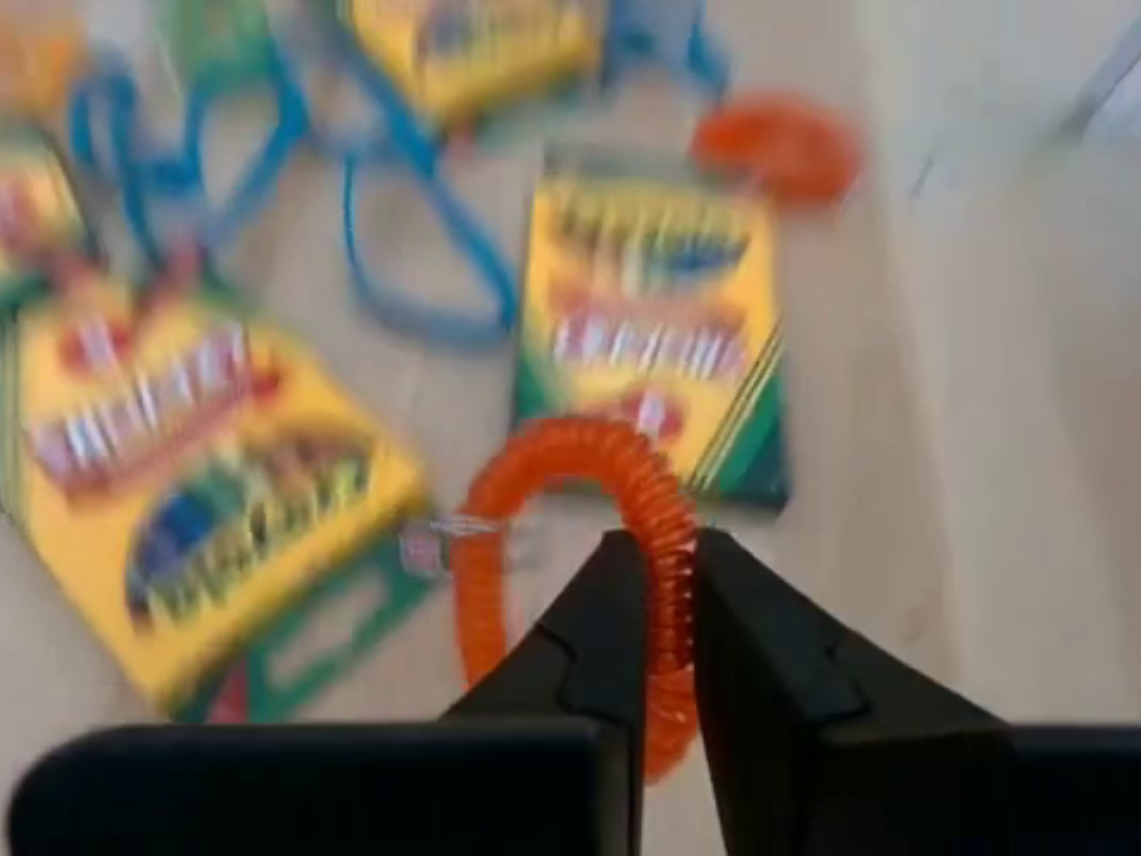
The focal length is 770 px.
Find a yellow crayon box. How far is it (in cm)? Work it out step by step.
Location: (193, 476)
Opposite edges: (36, 553), (291, 338)
Size in pixels = sqrt((291 - 36)^2 + (553 - 338)^2) = 334 px
Actual size: about 7.1 cm
Depth = focal length * actual size / size in pixels = 770 * 7.1 / 334 = 16.4 cm
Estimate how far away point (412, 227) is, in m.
0.226
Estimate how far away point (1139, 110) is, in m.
0.307
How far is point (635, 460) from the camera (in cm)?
10.5
